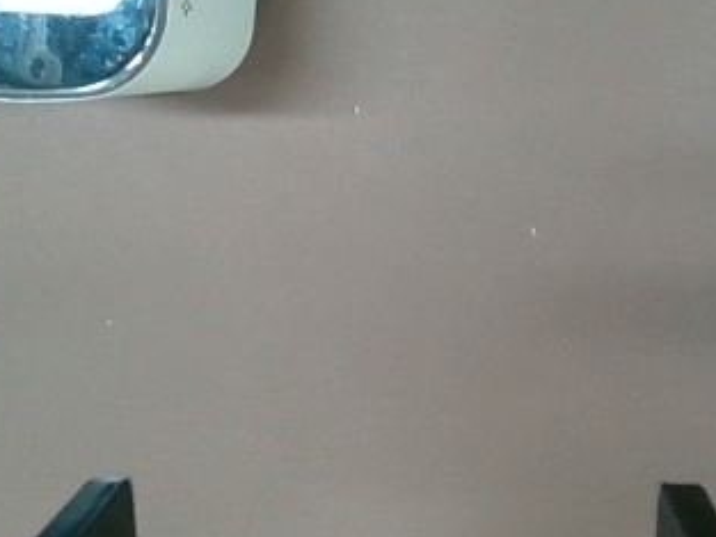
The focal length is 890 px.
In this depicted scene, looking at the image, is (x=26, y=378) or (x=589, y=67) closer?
(x=589, y=67)

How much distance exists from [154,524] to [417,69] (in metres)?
0.373

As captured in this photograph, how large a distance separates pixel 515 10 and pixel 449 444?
0.967 feet

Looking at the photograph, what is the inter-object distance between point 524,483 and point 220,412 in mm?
216

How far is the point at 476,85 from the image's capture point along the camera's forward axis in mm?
558

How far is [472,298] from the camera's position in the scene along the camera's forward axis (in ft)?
1.936

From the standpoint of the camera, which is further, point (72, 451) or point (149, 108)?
point (72, 451)

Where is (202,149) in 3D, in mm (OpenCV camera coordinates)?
(-102, -79, 596)

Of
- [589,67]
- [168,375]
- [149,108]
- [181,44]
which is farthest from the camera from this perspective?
[168,375]

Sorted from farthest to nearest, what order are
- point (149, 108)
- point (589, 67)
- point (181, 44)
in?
point (149, 108)
point (589, 67)
point (181, 44)

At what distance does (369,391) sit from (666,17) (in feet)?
1.036

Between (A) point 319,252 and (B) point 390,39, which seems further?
(A) point 319,252

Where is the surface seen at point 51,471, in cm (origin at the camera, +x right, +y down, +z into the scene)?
(-21.6, 14.3, 66.6)

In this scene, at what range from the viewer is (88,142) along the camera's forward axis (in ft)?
1.993

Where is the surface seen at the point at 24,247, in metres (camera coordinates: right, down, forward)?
(-0.226, -0.015, 0.631)

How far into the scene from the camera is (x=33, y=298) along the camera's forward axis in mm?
638

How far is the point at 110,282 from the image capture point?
2.057 feet

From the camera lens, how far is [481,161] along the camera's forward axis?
56.8 centimetres

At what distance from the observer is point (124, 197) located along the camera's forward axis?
612 millimetres

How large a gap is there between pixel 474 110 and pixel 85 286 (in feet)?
0.957

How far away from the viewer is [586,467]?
605 mm

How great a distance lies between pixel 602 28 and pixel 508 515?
1.104 ft

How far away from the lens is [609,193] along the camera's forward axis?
560 mm
